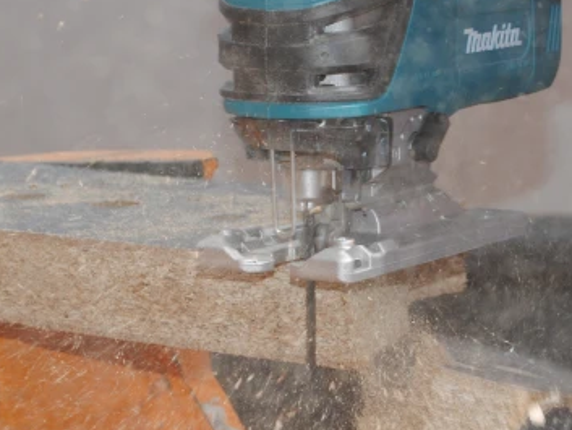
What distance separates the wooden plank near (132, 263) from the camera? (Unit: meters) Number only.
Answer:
0.947
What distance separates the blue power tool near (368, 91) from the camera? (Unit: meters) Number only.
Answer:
0.929
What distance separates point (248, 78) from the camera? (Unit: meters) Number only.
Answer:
0.933
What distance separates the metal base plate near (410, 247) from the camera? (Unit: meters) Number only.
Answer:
0.919
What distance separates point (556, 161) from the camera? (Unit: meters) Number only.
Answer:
1.475
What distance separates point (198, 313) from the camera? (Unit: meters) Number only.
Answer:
0.939
